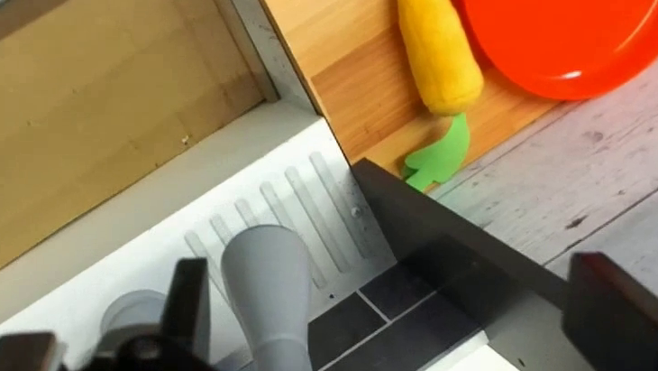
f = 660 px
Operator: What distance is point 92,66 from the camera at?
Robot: 0.450 m.
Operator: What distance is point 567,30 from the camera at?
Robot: 0.448 m.
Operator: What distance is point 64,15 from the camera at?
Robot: 0.431 m.
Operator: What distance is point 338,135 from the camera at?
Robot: 0.420 m.
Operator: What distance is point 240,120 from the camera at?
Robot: 0.494 m.
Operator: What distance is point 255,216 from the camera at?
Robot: 0.413 m.
